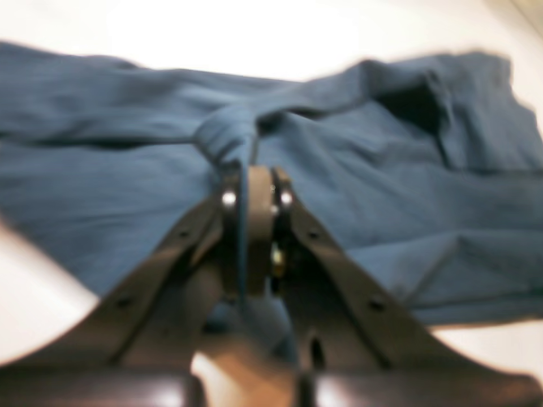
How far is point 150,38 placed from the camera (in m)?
0.293

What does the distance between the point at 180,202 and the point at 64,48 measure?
194 mm

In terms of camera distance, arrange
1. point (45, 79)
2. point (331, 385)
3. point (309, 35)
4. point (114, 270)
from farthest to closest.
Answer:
1. point (309, 35)
2. point (45, 79)
3. point (114, 270)
4. point (331, 385)

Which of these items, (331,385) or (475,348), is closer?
(331,385)

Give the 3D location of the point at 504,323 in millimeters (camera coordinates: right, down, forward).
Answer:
(165, 85, 228)

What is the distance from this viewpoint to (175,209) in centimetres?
19.1

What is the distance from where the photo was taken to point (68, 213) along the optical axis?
17.4cm

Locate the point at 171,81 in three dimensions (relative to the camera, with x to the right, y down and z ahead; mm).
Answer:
(-83, -101, 248)

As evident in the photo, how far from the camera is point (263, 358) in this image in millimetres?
176

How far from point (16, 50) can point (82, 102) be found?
0.086 metres

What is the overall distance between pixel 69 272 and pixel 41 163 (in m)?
0.086

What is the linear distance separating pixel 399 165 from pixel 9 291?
28.4 cm

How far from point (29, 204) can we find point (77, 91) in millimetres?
100

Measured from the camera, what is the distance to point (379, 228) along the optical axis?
0.753ft

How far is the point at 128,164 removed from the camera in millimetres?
202

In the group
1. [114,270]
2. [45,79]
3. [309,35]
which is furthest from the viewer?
[309,35]

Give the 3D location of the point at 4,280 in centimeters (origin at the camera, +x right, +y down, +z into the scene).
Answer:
(-15.1, 4.4, 16.2)

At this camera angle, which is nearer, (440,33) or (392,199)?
(392,199)

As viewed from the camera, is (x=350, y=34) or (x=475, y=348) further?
(x=350, y=34)

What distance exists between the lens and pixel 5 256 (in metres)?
0.167

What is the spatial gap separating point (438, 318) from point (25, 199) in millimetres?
279

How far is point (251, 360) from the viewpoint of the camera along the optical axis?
17.6 centimetres

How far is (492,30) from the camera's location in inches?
19.96
